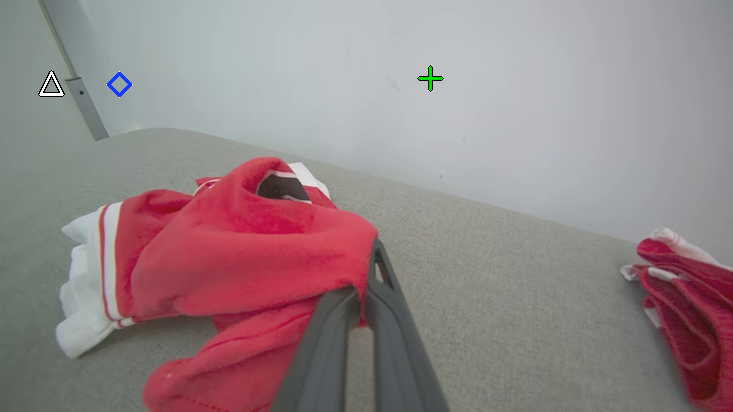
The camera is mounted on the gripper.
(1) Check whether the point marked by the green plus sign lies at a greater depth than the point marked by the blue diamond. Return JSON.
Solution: {"result": false}
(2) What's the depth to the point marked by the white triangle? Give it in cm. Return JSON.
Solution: {"result_cm": 78.7}
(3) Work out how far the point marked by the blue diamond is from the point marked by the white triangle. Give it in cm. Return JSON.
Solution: {"result_cm": 17.9}
